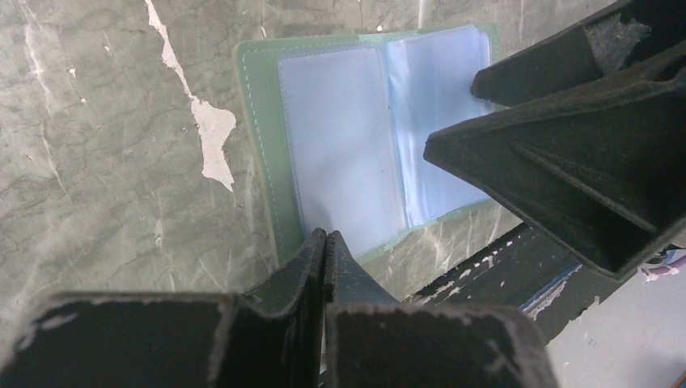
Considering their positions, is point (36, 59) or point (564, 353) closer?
point (36, 59)

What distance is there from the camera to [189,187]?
0.140 m

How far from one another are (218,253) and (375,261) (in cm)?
8.3

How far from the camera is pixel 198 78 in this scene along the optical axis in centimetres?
13.4

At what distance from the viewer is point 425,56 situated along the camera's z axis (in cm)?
17.8

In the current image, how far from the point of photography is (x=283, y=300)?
76 mm

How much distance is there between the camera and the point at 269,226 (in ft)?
0.522

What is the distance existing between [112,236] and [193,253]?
30mm

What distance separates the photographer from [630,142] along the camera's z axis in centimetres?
10.0

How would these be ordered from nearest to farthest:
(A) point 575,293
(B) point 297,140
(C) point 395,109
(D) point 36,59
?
(D) point 36,59, (B) point 297,140, (C) point 395,109, (A) point 575,293

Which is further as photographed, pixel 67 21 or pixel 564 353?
pixel 564 353

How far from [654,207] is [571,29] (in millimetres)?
91

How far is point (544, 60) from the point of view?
16.2 cm

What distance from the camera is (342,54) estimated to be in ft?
0.518

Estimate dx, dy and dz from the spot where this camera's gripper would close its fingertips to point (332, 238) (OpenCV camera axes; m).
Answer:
(0.002, -0.001, -0.018)

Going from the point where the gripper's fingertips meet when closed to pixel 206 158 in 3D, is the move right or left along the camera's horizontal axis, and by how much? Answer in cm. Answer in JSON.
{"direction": "left", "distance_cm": 4.9}

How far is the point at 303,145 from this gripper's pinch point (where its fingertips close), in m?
0.042

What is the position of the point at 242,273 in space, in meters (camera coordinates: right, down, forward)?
(-0.045, 0.035, 0.158)

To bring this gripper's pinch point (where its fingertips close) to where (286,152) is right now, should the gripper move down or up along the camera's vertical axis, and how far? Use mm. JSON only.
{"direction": "up", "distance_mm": 37}

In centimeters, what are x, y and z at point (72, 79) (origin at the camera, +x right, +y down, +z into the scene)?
(-9.1, -3.9, 11.6)

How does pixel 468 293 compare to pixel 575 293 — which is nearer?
pixel 468 293

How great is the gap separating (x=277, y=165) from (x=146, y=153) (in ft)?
0.168

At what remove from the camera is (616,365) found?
0.364m

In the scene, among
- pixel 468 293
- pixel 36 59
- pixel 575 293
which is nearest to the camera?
pixel 36 59

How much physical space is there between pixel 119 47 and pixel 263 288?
0.101m

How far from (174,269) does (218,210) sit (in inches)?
1.18

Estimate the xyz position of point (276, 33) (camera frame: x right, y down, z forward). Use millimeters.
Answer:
(-27, -67, 144)
